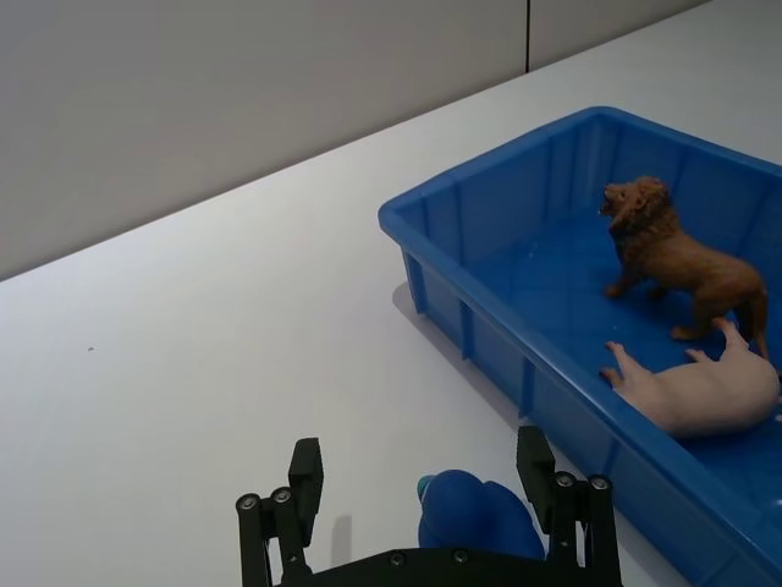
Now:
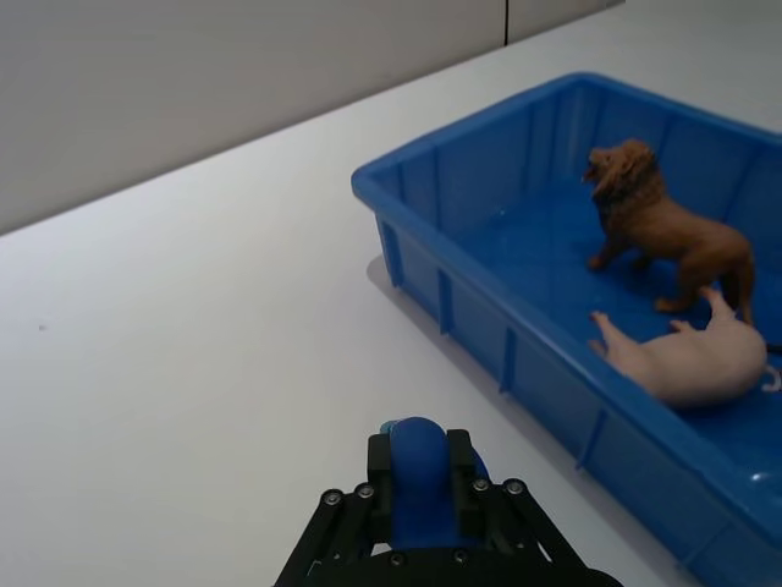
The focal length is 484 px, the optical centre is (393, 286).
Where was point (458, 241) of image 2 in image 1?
[479, 269]
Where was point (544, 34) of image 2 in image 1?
[564, 61]
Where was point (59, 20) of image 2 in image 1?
[110, 64]
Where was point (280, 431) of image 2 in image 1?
hidden
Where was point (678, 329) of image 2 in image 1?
[693, 359]
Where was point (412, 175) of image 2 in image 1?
[435, 208]
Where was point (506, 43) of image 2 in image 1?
[527, 70]
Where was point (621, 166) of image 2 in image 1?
[635, 202]
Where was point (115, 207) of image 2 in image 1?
[154, 233]
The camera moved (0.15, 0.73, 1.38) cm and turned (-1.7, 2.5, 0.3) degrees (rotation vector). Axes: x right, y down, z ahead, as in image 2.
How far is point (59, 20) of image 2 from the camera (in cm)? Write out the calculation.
Same point in image 1: (110, 64)
Lens distortion: small
With the camera's turn undone = (110, 64) rotated by (1.7, -2.5, -0.3) degrees = (75, 42)
Parallax in y = 42 - 20 = 22 px
Pixels from centre = 42 - 286 = -244 px
Depth = (focal length × move down - pixels from centre × move ahead) / parallax = (484 × 0.73 - (-244) × 1.38) / 22 = (353.32 - (-336.72)) / 22 = 690.04 / 22 = 31.4 cm
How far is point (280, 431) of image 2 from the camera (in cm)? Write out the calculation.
Same point in image 1: hidden, so can't triangulate
Depth by eye ≈ 22.3 cm
